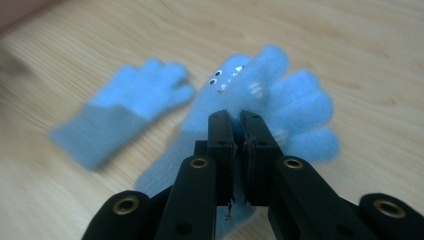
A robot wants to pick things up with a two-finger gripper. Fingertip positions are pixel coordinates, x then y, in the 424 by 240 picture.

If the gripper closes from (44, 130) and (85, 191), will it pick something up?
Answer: No

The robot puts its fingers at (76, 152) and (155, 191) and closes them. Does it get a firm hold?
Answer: No

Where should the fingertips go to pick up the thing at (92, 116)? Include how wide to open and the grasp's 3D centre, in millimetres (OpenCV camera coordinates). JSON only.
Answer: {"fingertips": [[68, 113], [136, 158]], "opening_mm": 88, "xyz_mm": [-101, 13, 196]}

